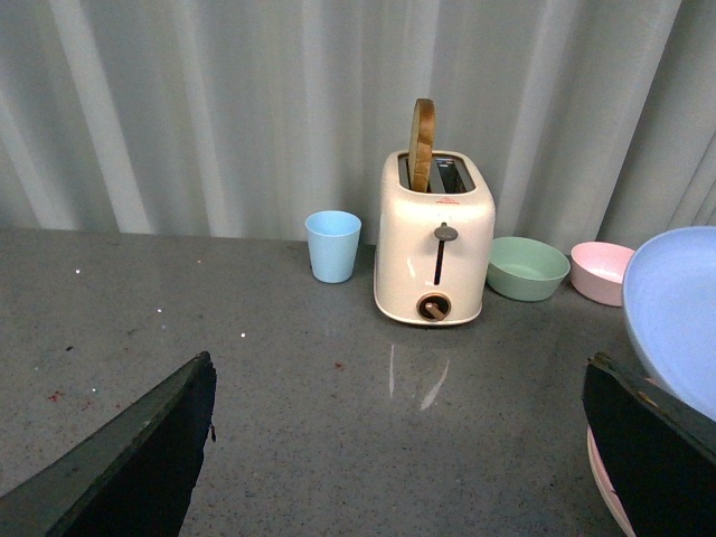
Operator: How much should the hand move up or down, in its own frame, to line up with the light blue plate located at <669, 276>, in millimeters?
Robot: down 101 millimeters
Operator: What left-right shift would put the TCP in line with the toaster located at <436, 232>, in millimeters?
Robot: right 75 millimeters
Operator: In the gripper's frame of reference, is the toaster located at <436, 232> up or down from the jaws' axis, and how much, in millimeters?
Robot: down 125 millimeters
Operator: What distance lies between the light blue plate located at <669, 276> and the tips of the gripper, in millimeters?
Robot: 331 millimeters
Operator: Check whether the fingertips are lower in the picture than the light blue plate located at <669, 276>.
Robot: yes
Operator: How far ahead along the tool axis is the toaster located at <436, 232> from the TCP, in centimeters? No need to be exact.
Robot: 35 centimeters
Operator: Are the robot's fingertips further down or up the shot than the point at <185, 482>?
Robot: up
